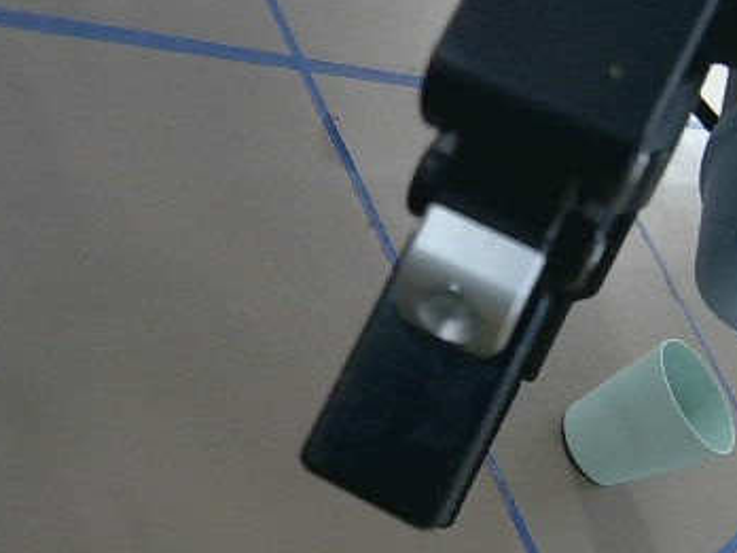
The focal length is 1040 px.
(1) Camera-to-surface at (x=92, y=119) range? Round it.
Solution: approx. 48 centimetres
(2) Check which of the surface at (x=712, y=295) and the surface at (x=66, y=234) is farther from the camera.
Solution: the surface at (x=66, y=234)
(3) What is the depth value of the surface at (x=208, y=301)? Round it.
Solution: approx. 47 centimetres
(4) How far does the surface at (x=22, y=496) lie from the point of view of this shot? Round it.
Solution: approx. 37 centimetres
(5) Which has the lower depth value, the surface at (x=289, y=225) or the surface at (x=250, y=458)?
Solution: the surface at (x=250, y=458)
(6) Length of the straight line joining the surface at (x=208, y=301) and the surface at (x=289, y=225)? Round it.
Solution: approx. 8 centimetres
